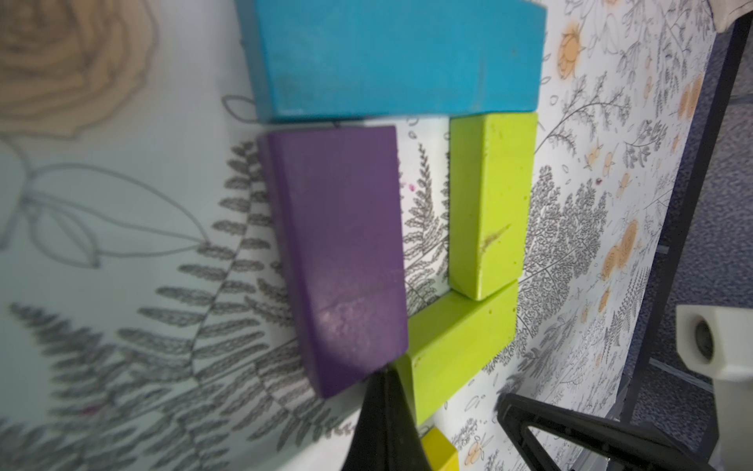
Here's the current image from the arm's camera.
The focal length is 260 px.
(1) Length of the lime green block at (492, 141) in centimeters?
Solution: 5.8
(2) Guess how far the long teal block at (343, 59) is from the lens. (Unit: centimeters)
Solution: 5.1
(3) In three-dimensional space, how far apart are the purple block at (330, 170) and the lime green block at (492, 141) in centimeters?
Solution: 5.4
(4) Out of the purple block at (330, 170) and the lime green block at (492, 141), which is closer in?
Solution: purple block
